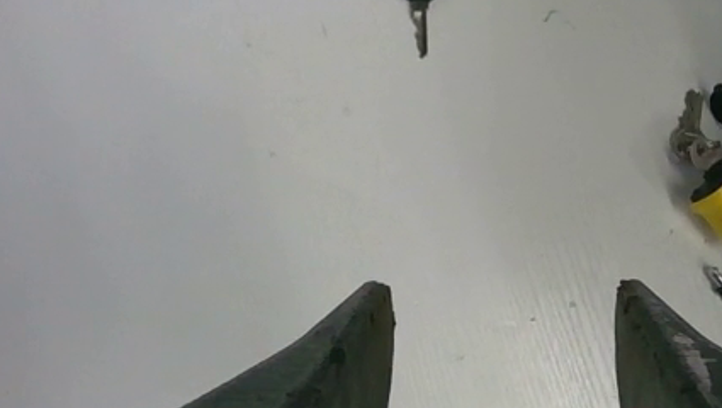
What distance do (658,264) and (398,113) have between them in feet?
0.527

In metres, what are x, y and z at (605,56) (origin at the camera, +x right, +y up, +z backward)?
(0.136, 0.082, -0.392)

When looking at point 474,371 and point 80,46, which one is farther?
point 80,46

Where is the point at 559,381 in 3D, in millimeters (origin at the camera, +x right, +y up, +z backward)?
(101, -91, -364)

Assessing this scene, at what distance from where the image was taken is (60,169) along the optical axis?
38.0cm

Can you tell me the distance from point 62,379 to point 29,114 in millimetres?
125

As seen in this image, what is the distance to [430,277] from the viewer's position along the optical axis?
0.372m

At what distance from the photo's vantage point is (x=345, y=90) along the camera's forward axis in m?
0.388

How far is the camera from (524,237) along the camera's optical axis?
1.233ft

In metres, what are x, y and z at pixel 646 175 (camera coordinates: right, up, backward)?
(0.156, 0.015, -0.381)

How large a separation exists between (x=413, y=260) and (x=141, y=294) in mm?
128

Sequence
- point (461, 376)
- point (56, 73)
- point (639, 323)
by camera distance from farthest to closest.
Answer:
point (56, 73)
point (461, 376)
point (639, 323)

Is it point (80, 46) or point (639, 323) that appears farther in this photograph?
point (80, 46)

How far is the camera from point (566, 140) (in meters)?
0.384

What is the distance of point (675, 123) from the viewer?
38.6 centimetres

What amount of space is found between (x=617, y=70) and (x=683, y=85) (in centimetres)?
4.0

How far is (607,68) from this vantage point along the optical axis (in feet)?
1.282

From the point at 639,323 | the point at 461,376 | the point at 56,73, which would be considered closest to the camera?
the point at 639,323

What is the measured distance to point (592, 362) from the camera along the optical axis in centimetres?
36.5

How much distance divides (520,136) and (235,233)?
0.153 m

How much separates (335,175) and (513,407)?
14.7 centimetres

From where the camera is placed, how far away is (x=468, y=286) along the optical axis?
37.1 centimetres
